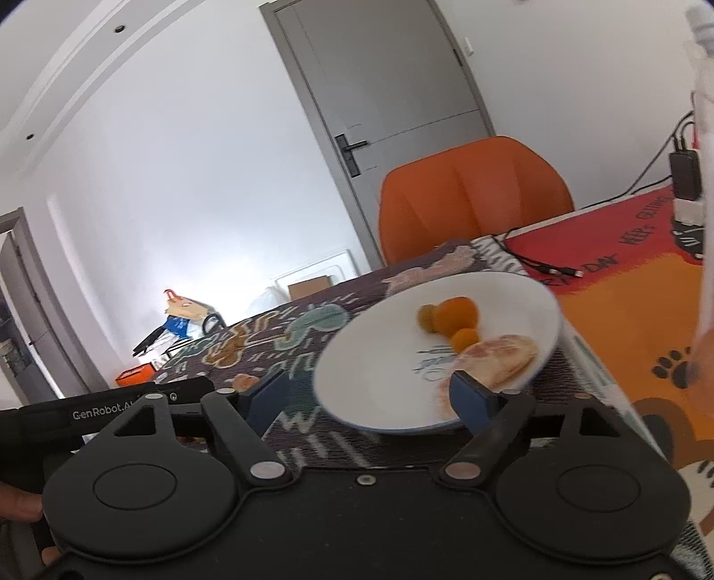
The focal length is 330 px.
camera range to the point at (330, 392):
0.252 m.
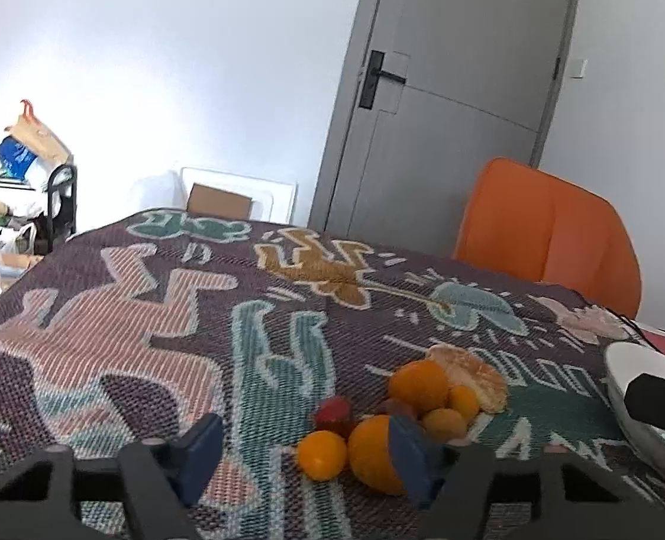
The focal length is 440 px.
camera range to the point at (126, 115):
1.545 m.
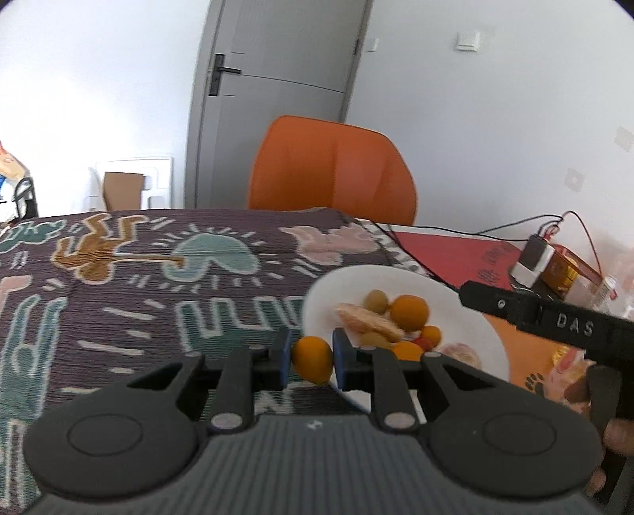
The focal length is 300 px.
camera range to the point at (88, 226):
0.336 m.
